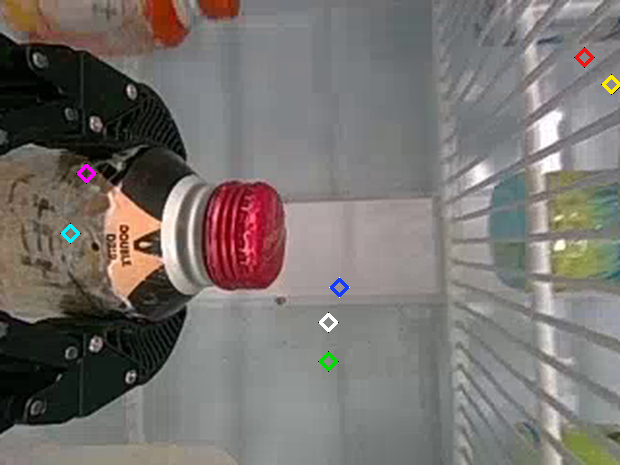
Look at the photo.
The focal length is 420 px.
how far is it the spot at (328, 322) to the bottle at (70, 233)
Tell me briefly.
Around 0.264 metres, point to point.
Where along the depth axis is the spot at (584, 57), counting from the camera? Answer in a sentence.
Its depth is about 0.329 metres.
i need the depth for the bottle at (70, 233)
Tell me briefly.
0.146 metres from the camera.
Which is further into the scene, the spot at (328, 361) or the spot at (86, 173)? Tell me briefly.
Farther: the spot at (328, 361)
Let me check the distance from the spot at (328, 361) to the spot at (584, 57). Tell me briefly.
Roughly 0.332 metres in a straight line.
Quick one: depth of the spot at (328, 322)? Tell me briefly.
Roughly 0.377 metres from the viewpoint.
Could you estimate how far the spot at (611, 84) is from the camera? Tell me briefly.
Maybe 0.355 metres.
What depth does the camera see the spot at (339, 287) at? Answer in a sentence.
It's about 0.374 metres away.
